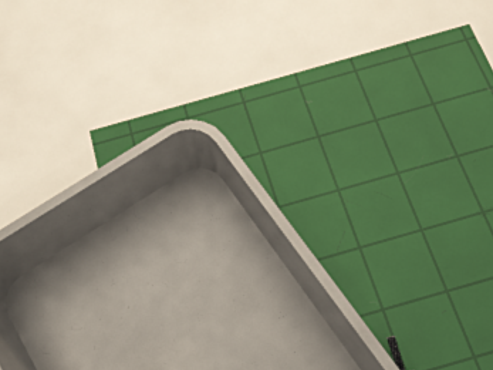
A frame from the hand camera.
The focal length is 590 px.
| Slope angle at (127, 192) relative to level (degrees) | 90 |
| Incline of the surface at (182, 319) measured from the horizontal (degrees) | 0 |
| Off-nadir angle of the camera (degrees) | 22 |
